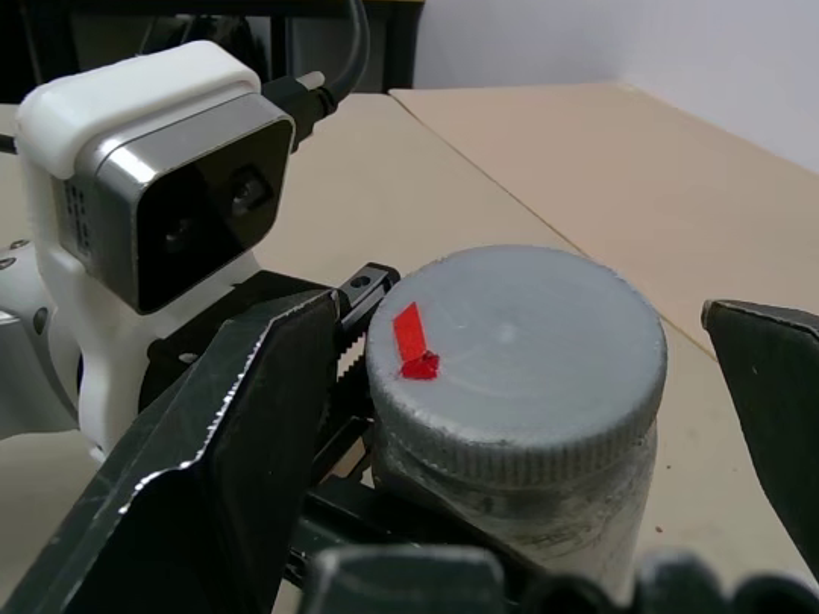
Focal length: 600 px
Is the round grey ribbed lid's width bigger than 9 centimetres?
no
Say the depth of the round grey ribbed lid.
8.8 centimetres
